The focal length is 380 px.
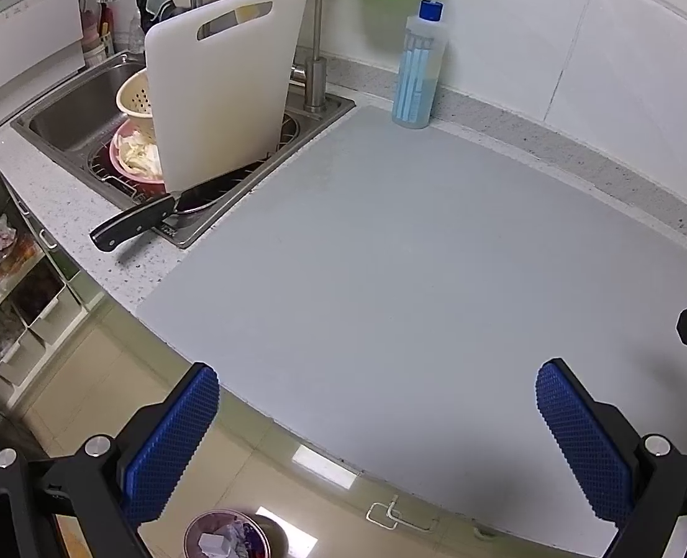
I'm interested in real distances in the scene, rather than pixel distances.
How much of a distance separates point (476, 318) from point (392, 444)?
156mm

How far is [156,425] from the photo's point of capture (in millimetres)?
79

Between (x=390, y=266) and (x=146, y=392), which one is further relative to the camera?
(x=146, y=392)

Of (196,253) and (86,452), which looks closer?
(86,452)

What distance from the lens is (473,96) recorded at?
553 millimetres

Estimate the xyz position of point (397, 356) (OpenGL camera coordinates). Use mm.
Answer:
(49, -72, -344)

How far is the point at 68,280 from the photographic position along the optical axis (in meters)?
1.06

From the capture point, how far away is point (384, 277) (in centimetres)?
39.8

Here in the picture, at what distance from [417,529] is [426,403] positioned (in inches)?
33.21

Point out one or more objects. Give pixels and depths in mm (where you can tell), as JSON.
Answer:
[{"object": "black-handled knife", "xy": [138, 222], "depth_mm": 382}, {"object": "clear bottle", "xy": [418, 67]}, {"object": "white cutting board", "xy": [222, 86], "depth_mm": 390}, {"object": "sink", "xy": [82, 117], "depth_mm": 768}, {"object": "grey mat", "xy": [424, 253], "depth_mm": 419}, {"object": "trash bin", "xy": [228, 548], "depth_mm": 756}]

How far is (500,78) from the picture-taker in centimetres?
50.8

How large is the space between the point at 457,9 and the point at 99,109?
90.8 cm

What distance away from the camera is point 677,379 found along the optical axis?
1.044ft

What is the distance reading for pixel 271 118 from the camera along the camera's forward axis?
0.52m

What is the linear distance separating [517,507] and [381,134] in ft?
1.74

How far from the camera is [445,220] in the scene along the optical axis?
0.45 meters

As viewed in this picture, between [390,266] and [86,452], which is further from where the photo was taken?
[390,266]

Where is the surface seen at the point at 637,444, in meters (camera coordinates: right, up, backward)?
(0.065, -0.039, -0.061)
